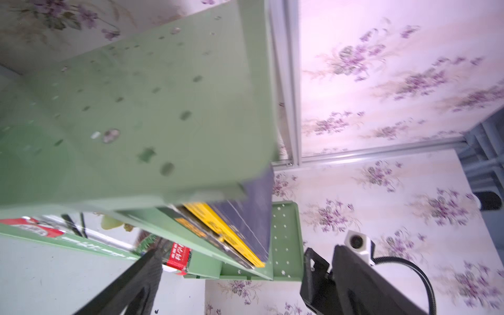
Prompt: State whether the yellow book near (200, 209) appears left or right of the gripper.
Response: left

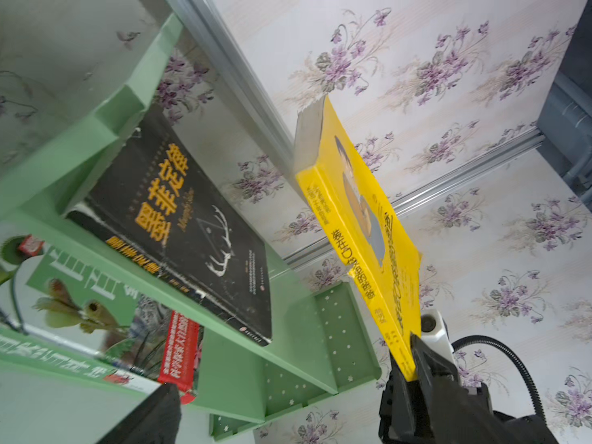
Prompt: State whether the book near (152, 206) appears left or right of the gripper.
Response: left

